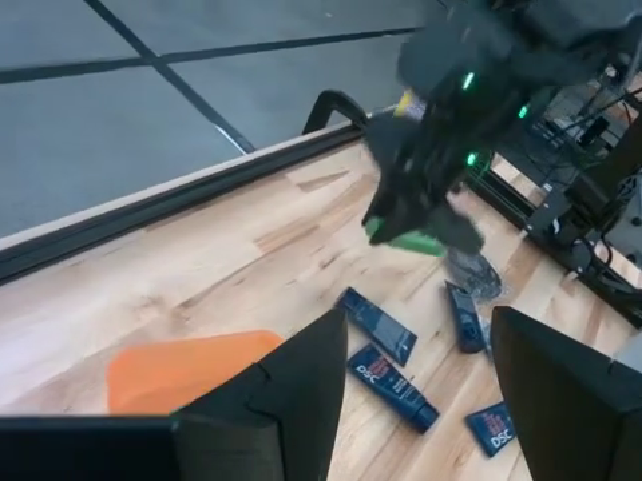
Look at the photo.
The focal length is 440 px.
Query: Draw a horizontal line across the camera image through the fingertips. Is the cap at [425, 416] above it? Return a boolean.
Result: False
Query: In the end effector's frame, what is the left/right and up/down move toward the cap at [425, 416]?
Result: 0.03 meters to the right, 0.24 meters down
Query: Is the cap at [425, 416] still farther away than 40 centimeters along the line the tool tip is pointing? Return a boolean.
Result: False
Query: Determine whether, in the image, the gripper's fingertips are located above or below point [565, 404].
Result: Above
